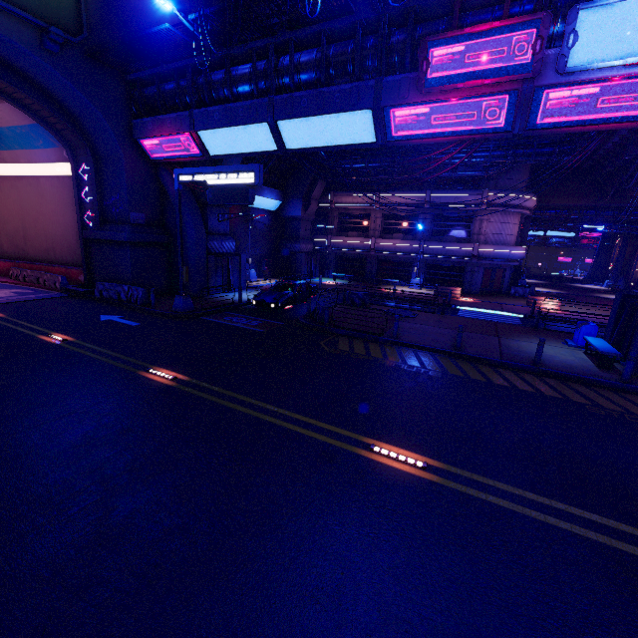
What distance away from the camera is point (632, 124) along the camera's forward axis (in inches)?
396

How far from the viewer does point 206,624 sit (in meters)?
3.73

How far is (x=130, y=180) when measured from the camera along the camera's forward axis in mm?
19156

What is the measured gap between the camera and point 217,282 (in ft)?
76.1

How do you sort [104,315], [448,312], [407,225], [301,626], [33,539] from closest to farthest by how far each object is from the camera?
[301,626]
[33,539]
[104,315]
[448,312]
[407,225]

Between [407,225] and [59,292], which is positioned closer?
[59,292]

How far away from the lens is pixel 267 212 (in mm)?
32938

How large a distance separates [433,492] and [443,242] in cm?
2837

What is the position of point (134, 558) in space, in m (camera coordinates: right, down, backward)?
(-2.57, 3.33, -4.43)

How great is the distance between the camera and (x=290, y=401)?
352 inches

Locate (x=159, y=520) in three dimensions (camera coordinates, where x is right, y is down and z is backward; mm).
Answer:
(-2522, 3181, -5027)

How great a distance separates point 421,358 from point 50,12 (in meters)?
22.3

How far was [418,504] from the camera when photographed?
564 cm

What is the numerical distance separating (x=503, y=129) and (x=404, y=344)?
352 inches

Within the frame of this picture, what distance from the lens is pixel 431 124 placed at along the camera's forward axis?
12.3 m

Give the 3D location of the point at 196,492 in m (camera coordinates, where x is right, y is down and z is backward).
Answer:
(-2.15, 3.06, -5.61)

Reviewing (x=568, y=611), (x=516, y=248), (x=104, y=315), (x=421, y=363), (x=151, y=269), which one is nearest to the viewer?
(x=568, y=611)

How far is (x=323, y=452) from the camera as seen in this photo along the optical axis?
6.89 metres

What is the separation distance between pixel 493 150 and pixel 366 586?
1021 inches

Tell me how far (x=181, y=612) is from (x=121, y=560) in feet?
4.03

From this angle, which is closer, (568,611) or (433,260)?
(568,611)

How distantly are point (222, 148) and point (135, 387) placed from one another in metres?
13.5

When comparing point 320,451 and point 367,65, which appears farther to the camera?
point 367,65
